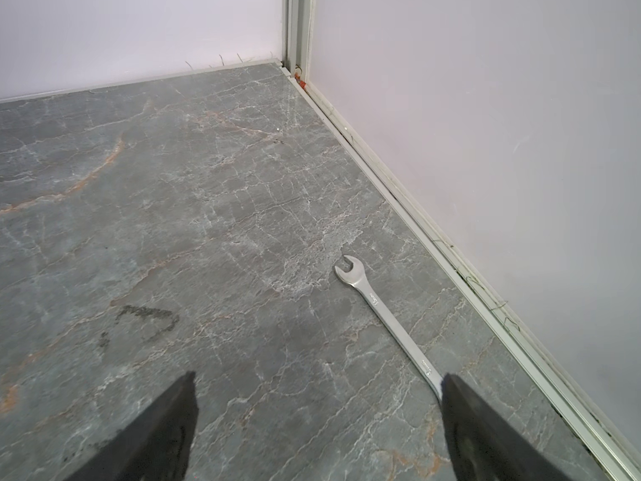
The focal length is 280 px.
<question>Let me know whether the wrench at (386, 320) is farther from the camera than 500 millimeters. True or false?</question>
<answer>False</answer>
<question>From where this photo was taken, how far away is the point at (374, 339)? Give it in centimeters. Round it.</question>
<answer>21 centimeters.</answer>
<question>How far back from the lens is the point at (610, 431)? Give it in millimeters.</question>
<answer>It's roughly 201 millimeters from the lens.</answer>
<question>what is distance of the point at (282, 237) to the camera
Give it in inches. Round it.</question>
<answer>10 inches from the camera.</answer>
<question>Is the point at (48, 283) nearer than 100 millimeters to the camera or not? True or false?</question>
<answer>False</answer>
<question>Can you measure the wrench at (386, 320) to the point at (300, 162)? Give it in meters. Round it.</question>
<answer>Estimated: 0.18 meters.</answer>
